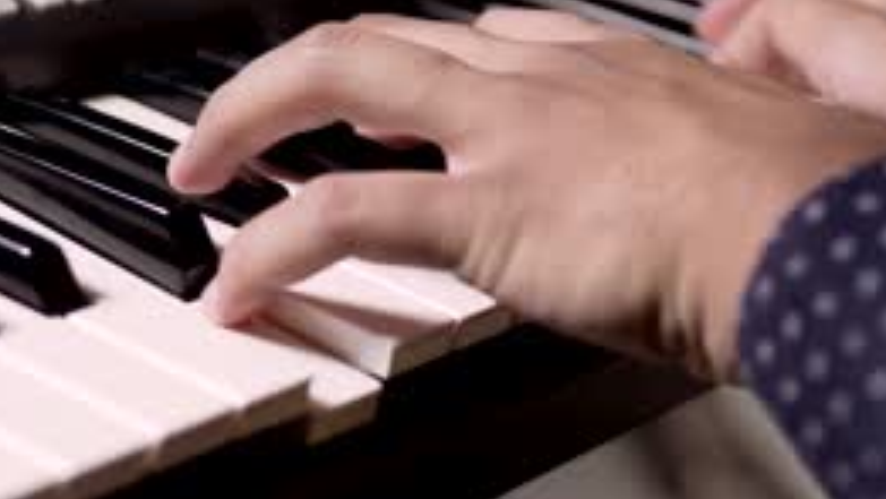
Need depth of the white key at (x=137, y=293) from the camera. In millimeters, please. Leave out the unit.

590

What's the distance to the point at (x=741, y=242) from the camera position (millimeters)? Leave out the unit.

560

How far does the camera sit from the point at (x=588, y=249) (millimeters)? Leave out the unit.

569

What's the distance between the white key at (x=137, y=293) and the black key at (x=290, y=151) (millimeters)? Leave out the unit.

80

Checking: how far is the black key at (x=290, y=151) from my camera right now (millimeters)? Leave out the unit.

661

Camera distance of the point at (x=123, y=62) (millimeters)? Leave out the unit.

695

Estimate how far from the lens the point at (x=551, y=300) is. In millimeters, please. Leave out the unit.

574

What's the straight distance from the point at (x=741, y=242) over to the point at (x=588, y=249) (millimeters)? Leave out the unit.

31

